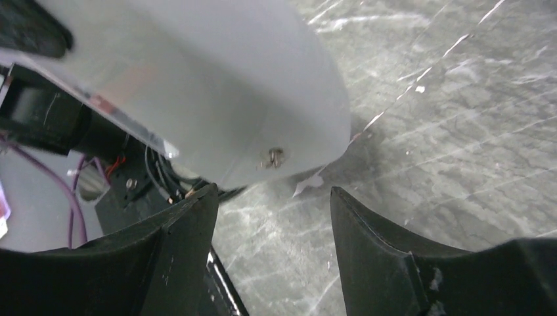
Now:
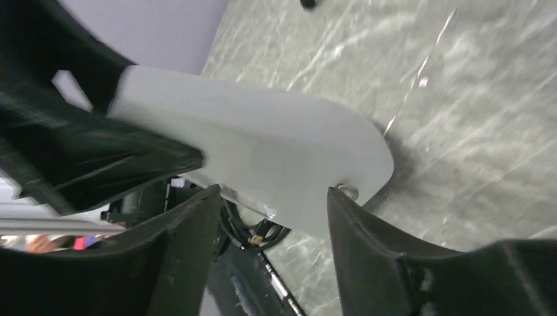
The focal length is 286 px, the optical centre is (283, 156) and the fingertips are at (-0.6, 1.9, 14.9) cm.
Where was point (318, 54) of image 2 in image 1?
[316, 19]
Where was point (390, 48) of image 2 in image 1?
[396, 44]
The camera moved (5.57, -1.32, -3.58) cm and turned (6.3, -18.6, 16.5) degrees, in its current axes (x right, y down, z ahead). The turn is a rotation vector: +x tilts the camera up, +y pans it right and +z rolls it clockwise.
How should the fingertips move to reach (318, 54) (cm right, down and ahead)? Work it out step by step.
Match in image 1: (316, 19)
Lens distortion: small
With the camera's turn undone = (316, 19) rotated by (-6.3, 18.6, -16.5) degrees = (373, 30)
Disparity in x = 373 − 318 = 55 px
Pixels from centre = 373 − 283 = 90 px
Depth = (focal length × move right − pixels from centre × move ahead) / disparity = (286 × 5.57 − 90 × (-3.58)) / 55 = (1593.02 − (-322.2)) / 55 = 1915.22 / 55 = 34.8 cm
Right of the camera = (x − centre x) × depth / focal length = (318 − 283) × 34.8 / 286 = 4.3 cm
Down from the camera = (y − centre y) × depth / focal length = (54 − 156) × 34.8 / 286 = -12.4 cm
Offset = (right, down, depth) − fingertips = (4.3, -12.4, 34.8) − (-0.6, 1.9, 14.9) = (4.9, -14.3, 19.9) cm
Is that point where the fingertips would close? no
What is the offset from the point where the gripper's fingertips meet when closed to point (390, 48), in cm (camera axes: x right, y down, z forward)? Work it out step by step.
Match in image 1: (396, 44)
Lens distortion: small
With the camera's turn undone = (396, 44) rotated by (-6.3, 18.6, -16.5) degrees = (473, 17)
Disparity in x = 473 − 390 = 83 px
Pixels from centre = 473 − 283 = 190 px
Depth = (focal length × move right − pixels from centre × move ahead) / disparity = (286 × 5.57 − 190 × (-3.58)) / 83 = (1593.02 − (-680.2)) / 83 = 2273.22 / 83 = 27.4 cm
Right of the camera = (x − centre x) × depth / focal length = (390 − 283) × 27.4 / 286 = 10.3 cm
Down from the camera = (y − centre y) × depth / focal length = (48 − 156) × 27.4 / 286 = -10.3 cm
Offset = (right, down, depth) − fingertips = (10.3, -10.3, 27.4) − (-0.6, 1.9, 14.9) = (10.9, -12.2, 12.5) cm
Is that point where the fingertips would close? no
